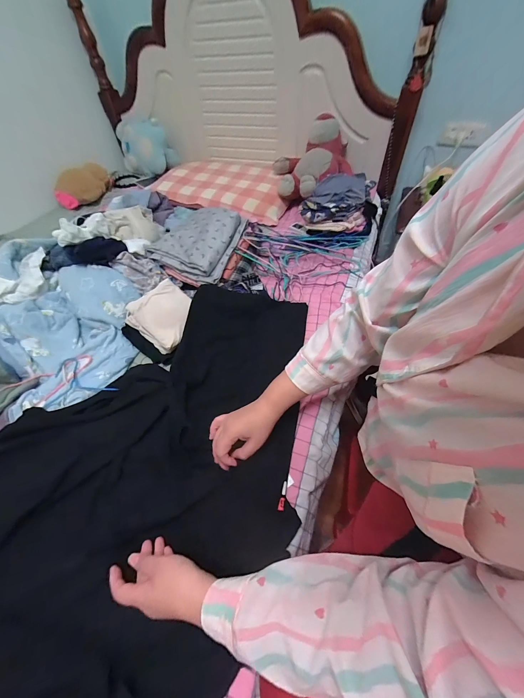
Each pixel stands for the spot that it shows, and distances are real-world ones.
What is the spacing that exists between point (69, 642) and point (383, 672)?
0.41m

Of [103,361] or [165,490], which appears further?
[103,361]

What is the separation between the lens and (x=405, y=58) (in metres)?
1.04

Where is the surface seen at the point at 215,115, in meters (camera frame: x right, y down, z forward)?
(-0.214, -1.085, 1.237)

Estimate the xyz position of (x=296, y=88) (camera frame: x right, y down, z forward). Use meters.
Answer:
(0.135, -1.033, 1.054)

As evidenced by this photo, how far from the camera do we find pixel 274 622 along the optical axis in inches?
10.86

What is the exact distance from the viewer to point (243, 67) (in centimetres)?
103.0

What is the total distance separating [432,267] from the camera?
0.938 feet

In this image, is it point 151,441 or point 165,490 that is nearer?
point 165,490

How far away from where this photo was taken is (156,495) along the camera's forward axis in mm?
480

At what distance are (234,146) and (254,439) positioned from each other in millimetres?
1477

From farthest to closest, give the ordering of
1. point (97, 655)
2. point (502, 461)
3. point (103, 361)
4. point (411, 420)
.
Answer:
point (103, 361)
point (97, 655)
point (411, 420)
point (502, 461)

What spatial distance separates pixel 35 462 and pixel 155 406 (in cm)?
24.1

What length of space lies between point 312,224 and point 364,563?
93.7cm

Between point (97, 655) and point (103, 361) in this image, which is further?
point (103, 361)

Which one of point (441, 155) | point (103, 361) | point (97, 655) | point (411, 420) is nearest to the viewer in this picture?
point (411, 420)

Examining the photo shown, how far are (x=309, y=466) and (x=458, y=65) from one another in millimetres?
1371

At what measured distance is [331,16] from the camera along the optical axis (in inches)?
35.26

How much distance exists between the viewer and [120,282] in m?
0.78

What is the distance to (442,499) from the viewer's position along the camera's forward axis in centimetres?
22.4

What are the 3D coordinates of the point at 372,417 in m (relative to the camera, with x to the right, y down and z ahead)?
(0.193, 0.120, 0.467)

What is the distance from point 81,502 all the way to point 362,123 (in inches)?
62.14

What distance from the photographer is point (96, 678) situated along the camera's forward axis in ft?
1.12
